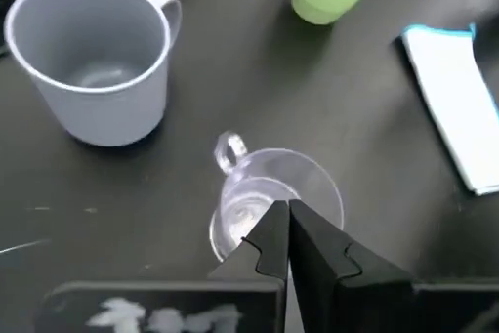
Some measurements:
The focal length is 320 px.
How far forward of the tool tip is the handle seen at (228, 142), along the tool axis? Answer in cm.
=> 18.5 cm ahead.
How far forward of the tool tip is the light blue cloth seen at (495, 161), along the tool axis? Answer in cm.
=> 23.0 cm ahead.
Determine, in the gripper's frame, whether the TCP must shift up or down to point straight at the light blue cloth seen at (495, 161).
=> Shift down.
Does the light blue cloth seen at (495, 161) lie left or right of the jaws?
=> Right, judging by the image.
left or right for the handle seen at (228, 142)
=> Left, that's it.
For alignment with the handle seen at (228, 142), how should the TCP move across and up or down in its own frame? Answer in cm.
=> Move 3.8 cm left and 3.6 cm down.
